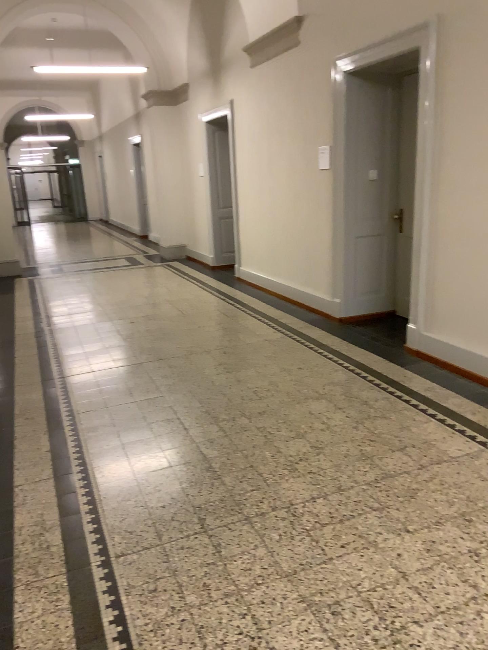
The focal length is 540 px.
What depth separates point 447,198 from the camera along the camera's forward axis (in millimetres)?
3986

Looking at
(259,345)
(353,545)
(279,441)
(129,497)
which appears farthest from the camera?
(259,345)

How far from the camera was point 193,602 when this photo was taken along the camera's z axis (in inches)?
79.1

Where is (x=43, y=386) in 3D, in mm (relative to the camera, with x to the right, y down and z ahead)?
(-1560, 532, 4203)

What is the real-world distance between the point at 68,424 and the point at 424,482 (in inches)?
87.2

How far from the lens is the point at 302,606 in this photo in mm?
1960

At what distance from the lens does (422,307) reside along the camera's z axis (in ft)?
14.0

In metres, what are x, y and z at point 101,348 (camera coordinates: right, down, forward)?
(-1.30, 0.28, 4.95)

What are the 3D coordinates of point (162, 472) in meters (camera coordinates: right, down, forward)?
(-0.43, 0.83, 2.90)

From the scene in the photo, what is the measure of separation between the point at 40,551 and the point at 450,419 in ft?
7.91

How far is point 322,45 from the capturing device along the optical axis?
4.84m

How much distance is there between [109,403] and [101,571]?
1.72 meters

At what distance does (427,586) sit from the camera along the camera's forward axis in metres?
2.02

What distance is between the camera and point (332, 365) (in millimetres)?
4285

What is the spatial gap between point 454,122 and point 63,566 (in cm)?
366

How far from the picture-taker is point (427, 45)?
381cm

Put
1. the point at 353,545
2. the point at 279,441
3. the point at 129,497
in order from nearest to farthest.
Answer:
1. the point at 353,545
2. the point at 129,497
3. the point at 279,441

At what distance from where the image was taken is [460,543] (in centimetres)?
225

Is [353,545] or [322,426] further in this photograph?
[322,426]

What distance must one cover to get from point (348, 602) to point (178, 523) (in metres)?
0.85

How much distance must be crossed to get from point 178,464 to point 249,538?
76cm

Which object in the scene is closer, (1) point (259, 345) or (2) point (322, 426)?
(2) point (322, 426)

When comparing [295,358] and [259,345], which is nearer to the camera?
[295,358]
